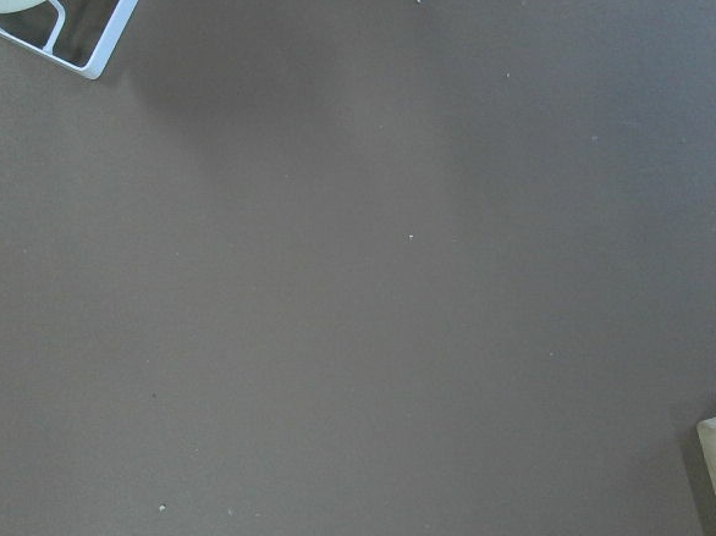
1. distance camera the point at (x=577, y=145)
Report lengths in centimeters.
32.4 cm
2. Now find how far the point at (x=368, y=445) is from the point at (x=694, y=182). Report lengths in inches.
9.3 in
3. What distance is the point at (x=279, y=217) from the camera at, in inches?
12.6 in
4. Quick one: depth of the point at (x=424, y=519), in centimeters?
31.6 cm
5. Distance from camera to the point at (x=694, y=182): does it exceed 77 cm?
No
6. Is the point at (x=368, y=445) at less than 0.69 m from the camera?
Yes
